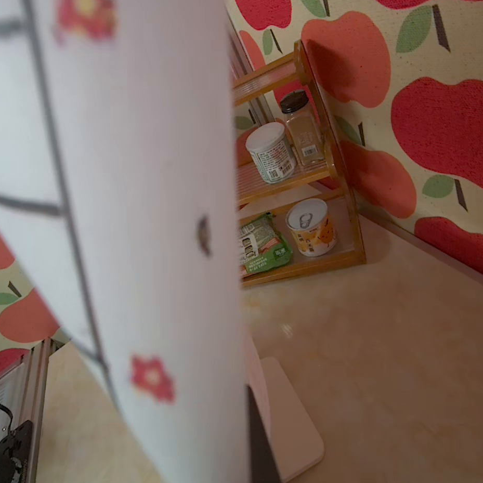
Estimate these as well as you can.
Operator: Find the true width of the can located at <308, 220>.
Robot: 6.7 cm
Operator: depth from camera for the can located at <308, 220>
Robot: 59.9 cm
